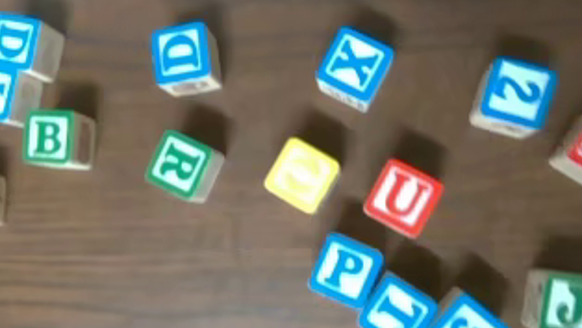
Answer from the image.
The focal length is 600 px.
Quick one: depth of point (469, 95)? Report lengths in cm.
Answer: about 33.7 centimetres
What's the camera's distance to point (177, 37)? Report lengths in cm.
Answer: about 32.9 centimetres
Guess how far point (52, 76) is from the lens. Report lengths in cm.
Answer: about 36.4 centimetres
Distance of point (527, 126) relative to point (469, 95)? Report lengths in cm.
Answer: about 4.4 centimetres
